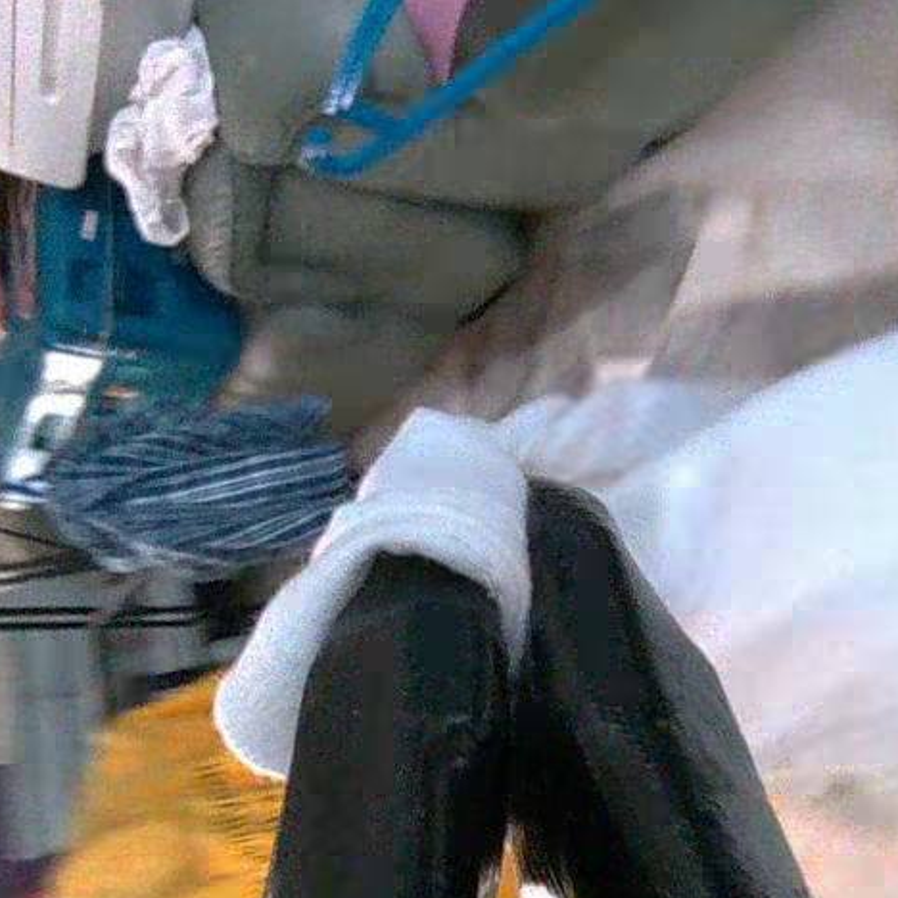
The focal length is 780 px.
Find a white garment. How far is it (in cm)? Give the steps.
Location: (162, 131)
Edge pixels: (113, 118), (208, 144)
Size in pixels = √((208 − 113)² + (144 − 118)²) = 98 px
True size ≈ 11.7 cm
Distance from the camera = focal length × true size ÷ size in pixels = 780 × 11.7 ÷ 98 = 93.1 cm
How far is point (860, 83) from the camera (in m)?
0.878
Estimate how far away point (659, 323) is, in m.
1.088
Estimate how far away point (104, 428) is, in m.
0.788
